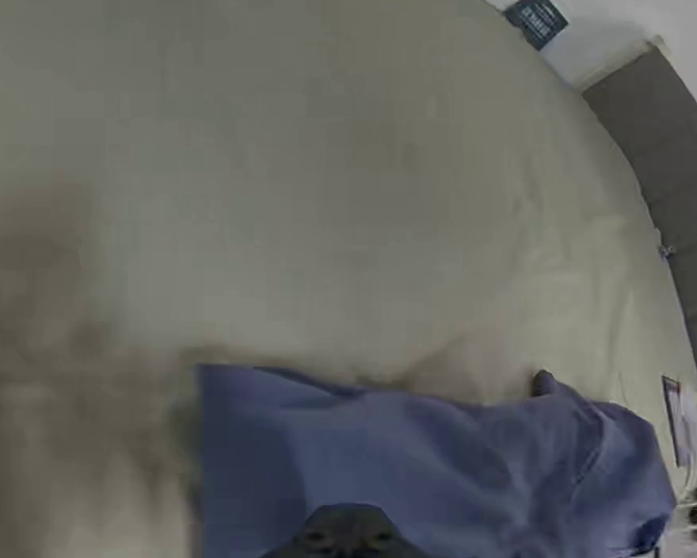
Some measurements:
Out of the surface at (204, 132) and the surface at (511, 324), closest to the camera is the surface at (204, 132).
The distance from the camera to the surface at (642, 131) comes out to 102.2 cm.
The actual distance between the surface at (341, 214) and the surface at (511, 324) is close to 17.1 cm.
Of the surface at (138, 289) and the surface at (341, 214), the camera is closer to the surface at (138, 289).
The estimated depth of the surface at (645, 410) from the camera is 51.8 cm.
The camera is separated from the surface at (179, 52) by 21.4 cm.
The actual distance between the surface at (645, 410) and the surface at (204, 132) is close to 62.5 cm.
